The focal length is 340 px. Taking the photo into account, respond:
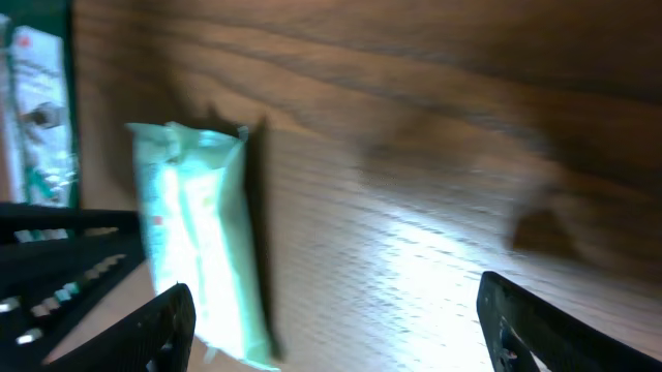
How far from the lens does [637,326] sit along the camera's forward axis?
3.64 inches

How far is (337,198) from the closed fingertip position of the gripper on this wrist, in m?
0.054

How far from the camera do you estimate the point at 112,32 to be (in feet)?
0.687

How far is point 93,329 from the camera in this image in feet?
1.005

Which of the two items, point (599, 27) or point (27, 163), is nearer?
point (599, 27)

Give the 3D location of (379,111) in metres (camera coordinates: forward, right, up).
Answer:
(0.122, 0.019, 0.027)

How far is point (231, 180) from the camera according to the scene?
6.03 inches

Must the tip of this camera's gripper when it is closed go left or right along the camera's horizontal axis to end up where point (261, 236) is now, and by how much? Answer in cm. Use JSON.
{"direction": "left", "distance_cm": 3.4}

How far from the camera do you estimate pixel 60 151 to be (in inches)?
10.22

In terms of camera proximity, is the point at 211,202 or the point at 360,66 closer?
the point at 360,66

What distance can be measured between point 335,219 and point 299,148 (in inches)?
1.36

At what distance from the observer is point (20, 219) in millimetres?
168

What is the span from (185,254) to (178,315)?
92 millimetres

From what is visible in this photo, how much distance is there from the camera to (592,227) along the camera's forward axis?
3.70 inches

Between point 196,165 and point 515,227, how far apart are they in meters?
0.130

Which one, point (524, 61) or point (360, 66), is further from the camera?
point (360, 66)

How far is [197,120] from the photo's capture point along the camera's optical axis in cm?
18.0

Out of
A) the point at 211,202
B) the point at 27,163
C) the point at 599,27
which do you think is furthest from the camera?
the point at 27,163

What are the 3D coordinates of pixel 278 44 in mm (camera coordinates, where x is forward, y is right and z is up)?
(141, -21, 59)

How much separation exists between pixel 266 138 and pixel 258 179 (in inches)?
0.82

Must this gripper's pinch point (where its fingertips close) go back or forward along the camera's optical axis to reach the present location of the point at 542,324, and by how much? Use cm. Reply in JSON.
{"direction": "back", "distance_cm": 2.8}

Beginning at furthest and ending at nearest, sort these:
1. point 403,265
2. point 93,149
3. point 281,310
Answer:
point 93,149, point 281,310, point 403,265

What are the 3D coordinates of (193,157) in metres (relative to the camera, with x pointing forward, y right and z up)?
(0.154, -0.062, 0.012)

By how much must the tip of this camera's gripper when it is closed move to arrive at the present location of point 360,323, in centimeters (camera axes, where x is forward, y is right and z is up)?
(5.1, 1.4, -2.6)

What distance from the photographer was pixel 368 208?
0.133m

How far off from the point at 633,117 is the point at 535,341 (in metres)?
0.064
